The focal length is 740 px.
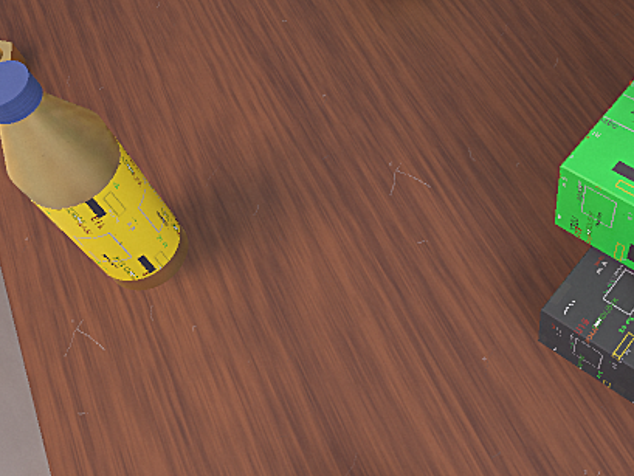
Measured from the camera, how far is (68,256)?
543 millimetres

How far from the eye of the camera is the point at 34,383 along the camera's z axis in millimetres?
496

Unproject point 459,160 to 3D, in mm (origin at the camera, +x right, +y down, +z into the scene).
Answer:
(98, -54, 510)

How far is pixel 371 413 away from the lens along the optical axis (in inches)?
17.07

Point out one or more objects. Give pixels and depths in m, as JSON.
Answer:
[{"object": "bottle", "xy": [81, 179], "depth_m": 0.414}]

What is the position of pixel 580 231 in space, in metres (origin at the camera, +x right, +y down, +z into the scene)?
(0.141, -0.004, 0.390)

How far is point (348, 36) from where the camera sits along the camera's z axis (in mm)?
592

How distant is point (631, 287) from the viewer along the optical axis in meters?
0.39

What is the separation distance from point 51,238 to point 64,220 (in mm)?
124

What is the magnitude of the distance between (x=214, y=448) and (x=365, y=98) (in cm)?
27.3

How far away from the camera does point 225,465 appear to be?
1.438ft

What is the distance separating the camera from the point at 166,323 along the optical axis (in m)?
0.50

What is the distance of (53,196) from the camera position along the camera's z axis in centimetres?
41.8
